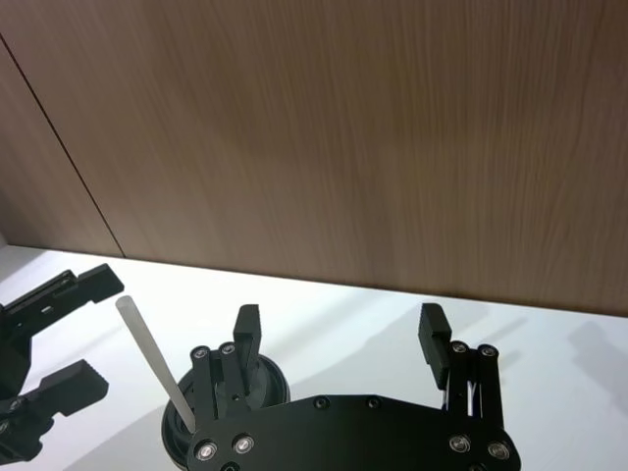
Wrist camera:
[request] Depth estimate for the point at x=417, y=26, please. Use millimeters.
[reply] The depth is 300 mm.
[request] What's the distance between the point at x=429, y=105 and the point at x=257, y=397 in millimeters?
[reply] I get 270 mm.
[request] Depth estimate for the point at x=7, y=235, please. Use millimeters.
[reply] Close to 805 mm.
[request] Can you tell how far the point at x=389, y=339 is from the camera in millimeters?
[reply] 414 mm, roughly.
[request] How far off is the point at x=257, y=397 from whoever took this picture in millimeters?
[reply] 252 mm from the camera.
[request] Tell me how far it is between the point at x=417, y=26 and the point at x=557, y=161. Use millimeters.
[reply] Approximately 160 mm.
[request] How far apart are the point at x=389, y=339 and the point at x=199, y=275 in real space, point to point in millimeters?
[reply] The distance is about 309 mm.
